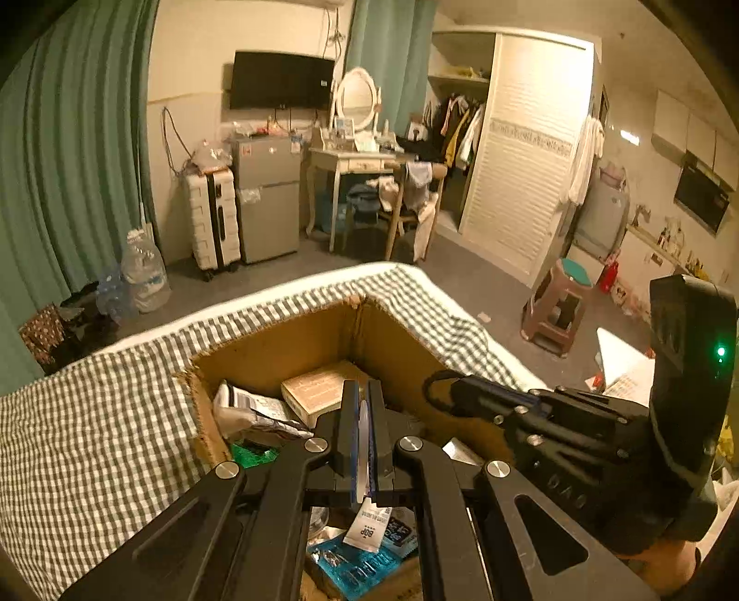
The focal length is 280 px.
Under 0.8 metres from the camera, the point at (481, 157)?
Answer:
No
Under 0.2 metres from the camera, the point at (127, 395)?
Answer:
No
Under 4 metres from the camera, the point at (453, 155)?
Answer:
Yes
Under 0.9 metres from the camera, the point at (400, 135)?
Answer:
No
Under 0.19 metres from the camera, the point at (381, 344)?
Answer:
No
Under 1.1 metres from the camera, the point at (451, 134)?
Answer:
No
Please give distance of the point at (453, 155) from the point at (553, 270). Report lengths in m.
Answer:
1.42 metres
